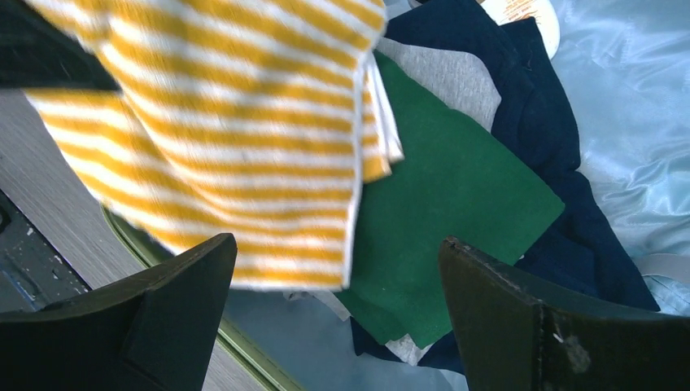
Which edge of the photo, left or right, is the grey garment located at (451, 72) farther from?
Left.
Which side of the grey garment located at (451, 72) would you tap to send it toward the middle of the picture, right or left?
Right.
